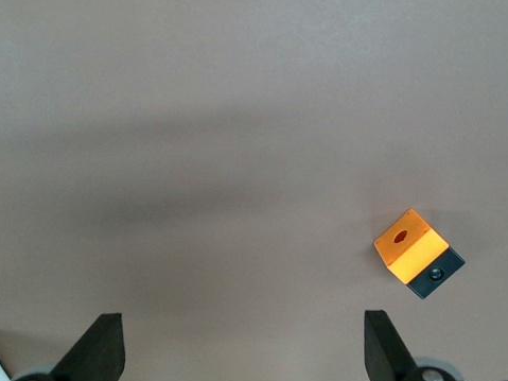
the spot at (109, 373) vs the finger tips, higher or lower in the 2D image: lower
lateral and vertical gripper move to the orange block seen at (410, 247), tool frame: 0.18 m right, then 0.07 m down
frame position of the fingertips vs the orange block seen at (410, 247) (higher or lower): lower
